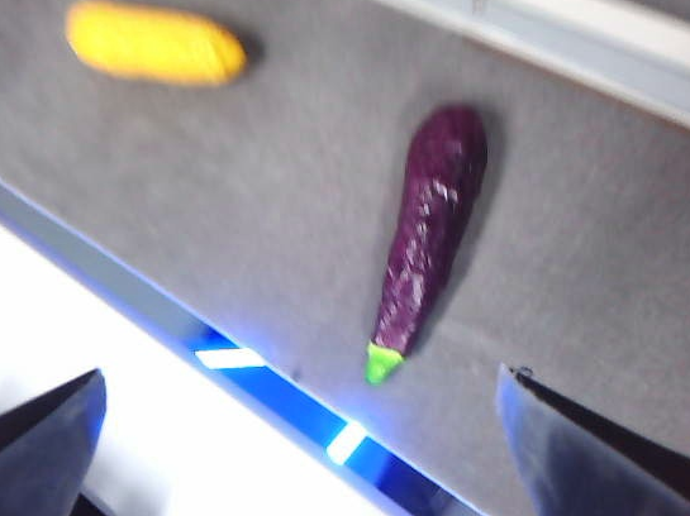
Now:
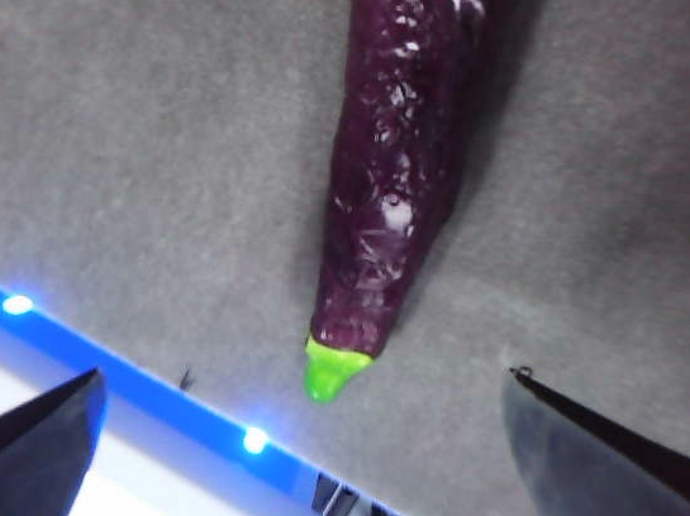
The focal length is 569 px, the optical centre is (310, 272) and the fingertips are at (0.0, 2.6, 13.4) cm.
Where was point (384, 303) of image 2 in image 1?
[410, 325]
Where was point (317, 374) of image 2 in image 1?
[372, 366]
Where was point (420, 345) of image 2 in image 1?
[430, 360]
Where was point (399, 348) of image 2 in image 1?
[417, 361]
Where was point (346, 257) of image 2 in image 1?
[392, 299]
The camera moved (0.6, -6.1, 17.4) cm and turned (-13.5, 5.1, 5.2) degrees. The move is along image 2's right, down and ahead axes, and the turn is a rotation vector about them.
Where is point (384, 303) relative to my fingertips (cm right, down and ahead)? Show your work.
In image 1: (410, 325)
Lens distortion: small
Without the rotation = (410, 325) rotated by (13.5, -5.1, -5.2) degrees = (357, 183)
Shift in y = 183 - 303 = -120 px
Pixels from centre = 183 - 272 = -89 px
Depth = (focal length · move down - pixels from centre · move ahead) / shift = (569 · (-6.1) - (-89) · 17.4) / (-120) = (-3470.9 - (-1548.6)) / (-120) = -1922.3 / (-120) = 16.0 cm
Right of the camera = (x - centre x) · depth / focal length = (384 - 310) · 16.0 / 569 = 2.1 cm
Down from the camera = (y - centre y) · depth / focal length = (303 - 272) · 16.0 / 569 = 0.9 cm
Offset = (right, down, depth) - fingertips = (2.1, 0.9, 16.0) - (0.0, 2.6, 13.4) = (2.1, -1.7, 2.6) cm
Would closing now pinch that exact spot? no
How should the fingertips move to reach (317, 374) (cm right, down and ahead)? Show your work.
In image 1: (372, 366)
Lens distortion: small
Without the rotation = (372, 366) rotated by (13.5, -5.1, -5.2) degrees = (323, 227)
Shift in y = 227 - 374 = -147 px
Pixels from centre = 227 - 272 = -45 px
Depth = (focal length · move down - pixels from centre · move ahead) / shift = (569 · (-6.1) - (-45) · 17.4) / (-147) = (-3470.9 - (-783)) / (-147) = -2687.9 / (-147) = 18.3 cm
Right of the camera = (x - centre x) · depth / focal length = (317 - 310) · 18.3 / 569 = 0.2 cm
Down from the camera = (y - centre y) · depth / focal length = (374 - 272) · 18.3 / 569 = 3.3 cm
Offset = (right, down, depth) - fingertips = (0.2, 3.3, 18.3) - (0.0, 2.6, 13.4) = (0.2, 0.7, 4.9) cm
Would closing now pinch that exact spot? no
